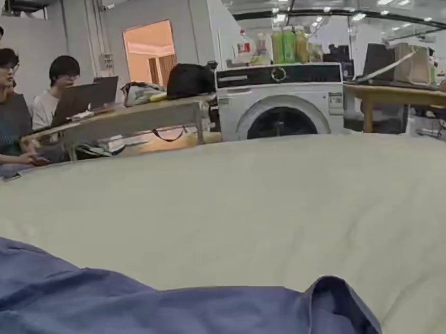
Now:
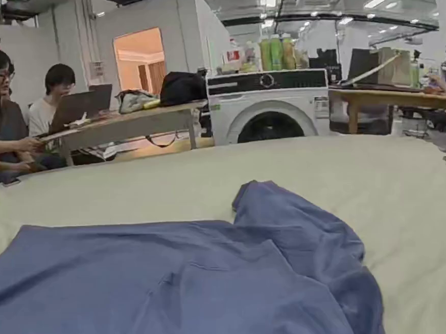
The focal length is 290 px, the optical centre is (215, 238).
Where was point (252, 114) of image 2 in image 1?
[263, 109]
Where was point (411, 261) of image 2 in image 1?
[442, 287]
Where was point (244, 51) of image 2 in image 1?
[255, 43]
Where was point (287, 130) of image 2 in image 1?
[299, 126]
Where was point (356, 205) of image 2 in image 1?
[378, 214]
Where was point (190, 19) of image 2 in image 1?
[201, 12]
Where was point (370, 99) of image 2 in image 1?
[385, 97]
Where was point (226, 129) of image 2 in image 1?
[235, 124]
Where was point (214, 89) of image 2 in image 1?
[223, 81]
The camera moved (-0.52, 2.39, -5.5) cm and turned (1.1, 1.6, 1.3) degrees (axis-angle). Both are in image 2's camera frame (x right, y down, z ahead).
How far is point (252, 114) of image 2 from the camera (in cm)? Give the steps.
Same point in image 1: (263, 109)
Lens distortion: too large to triangulate
Depth ≈ 131.6 cm
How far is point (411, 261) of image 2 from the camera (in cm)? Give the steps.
Same point in image 1: (442, 287)
Lens distortion: too large to triangulate
Depth ≈ 31.0 cm
